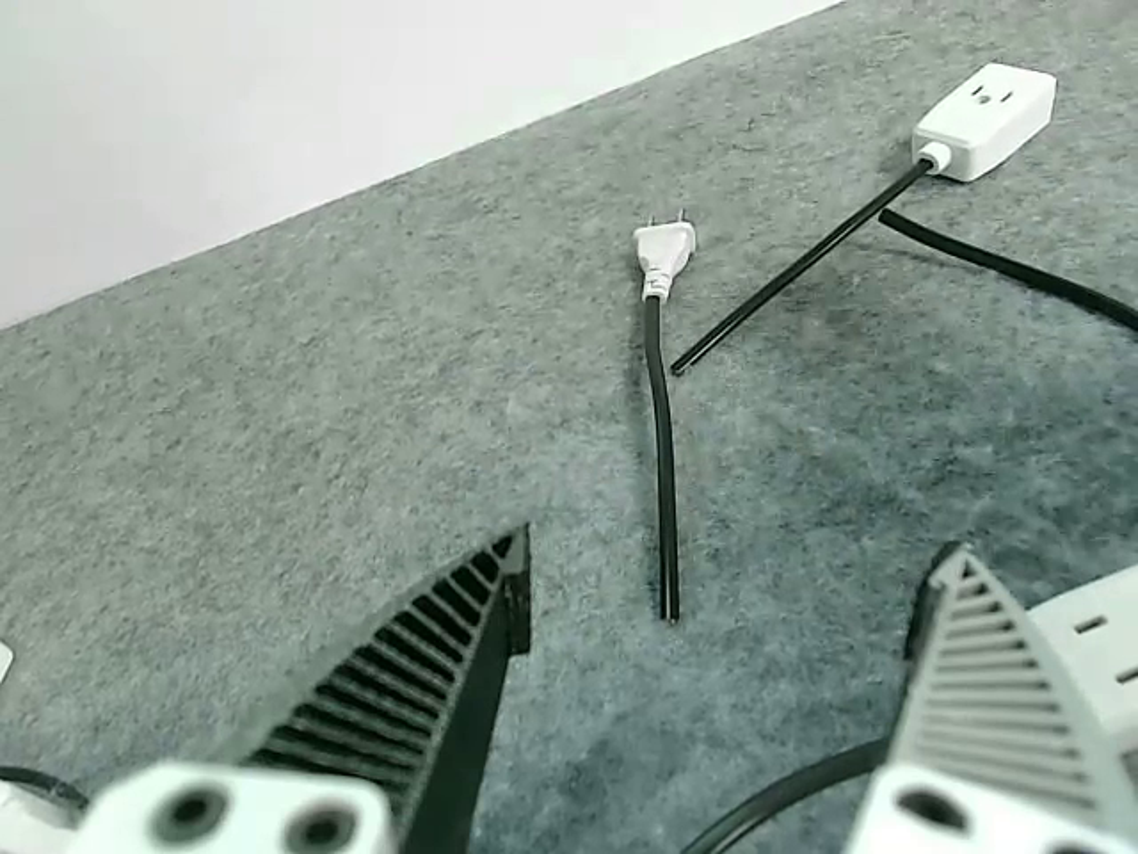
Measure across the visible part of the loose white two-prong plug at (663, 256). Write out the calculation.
Physical span ≈ 2.1 cm
Edge pixels: (639, 260), (691, 252)
Apparent span = √((691 − 639)² + (260 − 252)²) = 53 px
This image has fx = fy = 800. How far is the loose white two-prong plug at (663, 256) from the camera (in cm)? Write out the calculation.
Distance = focal length × physical span ÷ apparent span = 800 × 2.1 ÷ 53 = 31.7 cm
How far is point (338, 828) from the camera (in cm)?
7.4
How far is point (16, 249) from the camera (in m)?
0.41
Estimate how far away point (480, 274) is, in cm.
34.9
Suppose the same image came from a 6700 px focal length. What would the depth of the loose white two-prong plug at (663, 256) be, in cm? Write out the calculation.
Distance = focal length × physical span ÷ apparent span = 6700 × 2.1 ÷ 53 = 265.5 cm
